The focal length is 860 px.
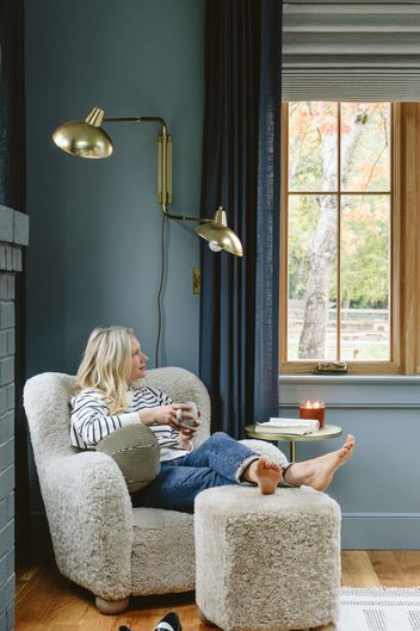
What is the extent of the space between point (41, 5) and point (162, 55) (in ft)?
1.92

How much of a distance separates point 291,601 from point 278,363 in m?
1.29

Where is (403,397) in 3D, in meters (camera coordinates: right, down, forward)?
(0.87, 0.37, 3.82)

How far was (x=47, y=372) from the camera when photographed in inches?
145

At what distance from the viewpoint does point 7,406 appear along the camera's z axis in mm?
2172

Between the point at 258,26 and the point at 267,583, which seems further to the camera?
the point at 258,26

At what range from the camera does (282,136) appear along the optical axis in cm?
396

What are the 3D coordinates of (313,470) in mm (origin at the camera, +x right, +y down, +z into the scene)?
(352, 528, 2920)

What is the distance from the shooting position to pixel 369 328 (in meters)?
3.95

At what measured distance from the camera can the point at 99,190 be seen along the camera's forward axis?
385cm

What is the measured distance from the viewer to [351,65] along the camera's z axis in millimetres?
3797

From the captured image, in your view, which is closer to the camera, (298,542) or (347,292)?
(298,542)

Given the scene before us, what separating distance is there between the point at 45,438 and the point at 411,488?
1.64m

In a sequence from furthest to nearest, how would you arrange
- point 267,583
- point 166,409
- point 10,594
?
point 166,409
point 267,583
point 10,594

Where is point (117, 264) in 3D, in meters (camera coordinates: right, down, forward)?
(-0.41, -0.23, 3.85)

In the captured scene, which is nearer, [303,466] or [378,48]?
[303,466]

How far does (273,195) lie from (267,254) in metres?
0.26

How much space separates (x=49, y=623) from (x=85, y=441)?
641 mm

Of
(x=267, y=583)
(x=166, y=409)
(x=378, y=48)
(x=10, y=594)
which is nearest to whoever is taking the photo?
(x=10, y=594)

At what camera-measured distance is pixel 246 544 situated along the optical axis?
2.58 meters

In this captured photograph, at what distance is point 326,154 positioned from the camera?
3944 mm

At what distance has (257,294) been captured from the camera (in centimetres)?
370

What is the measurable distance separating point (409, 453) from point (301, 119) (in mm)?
1600
